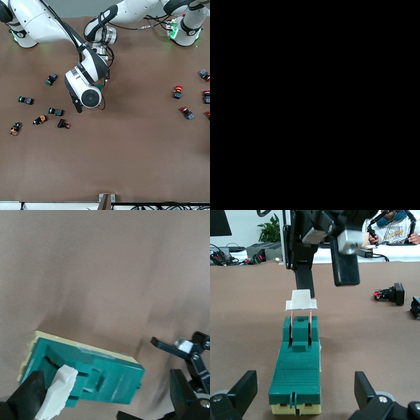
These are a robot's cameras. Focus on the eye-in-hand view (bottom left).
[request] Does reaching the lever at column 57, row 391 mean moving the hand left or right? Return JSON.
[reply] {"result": "left"}
